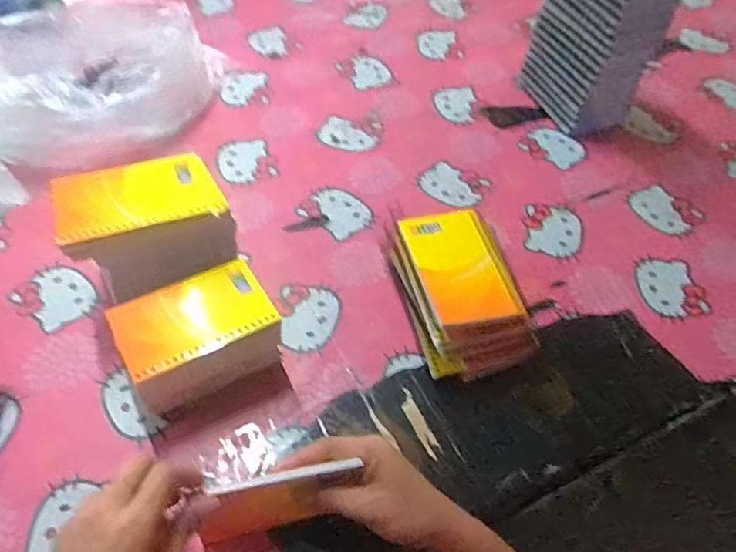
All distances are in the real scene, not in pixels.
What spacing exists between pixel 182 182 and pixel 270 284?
0.151m

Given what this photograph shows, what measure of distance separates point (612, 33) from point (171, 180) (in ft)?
1.820

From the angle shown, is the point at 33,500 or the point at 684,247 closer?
the point at 33,500

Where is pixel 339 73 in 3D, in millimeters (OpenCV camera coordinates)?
(-45, -306, 894)

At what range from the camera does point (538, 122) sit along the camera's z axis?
0.857 meters

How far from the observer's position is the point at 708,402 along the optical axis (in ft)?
1.938

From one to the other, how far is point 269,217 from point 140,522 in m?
0.414

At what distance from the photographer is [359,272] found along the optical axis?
25.77 inches

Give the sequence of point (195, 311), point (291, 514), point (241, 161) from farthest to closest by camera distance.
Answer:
point (241, 161) → point (195, 311) → point (291, 514)

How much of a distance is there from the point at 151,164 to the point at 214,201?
72 millimetres

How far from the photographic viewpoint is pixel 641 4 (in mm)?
811

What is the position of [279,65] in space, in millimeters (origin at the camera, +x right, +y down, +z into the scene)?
(-136, -319, 894)

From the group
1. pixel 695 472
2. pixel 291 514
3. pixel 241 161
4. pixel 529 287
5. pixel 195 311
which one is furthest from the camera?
pixel 241 161

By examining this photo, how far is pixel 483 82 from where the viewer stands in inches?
39.08

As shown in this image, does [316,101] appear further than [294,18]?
No

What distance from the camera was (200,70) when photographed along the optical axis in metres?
0.797

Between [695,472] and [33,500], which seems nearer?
[33,500]

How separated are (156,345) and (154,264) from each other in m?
0.095

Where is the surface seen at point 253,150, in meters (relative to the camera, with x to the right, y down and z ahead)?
(-0.151, -0.164, 0.763)

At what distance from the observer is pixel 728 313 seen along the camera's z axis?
68.4 centimetres

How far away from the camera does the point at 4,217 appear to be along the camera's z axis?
0.666m

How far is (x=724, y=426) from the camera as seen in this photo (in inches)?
22.70

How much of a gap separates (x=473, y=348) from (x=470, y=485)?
0.125m
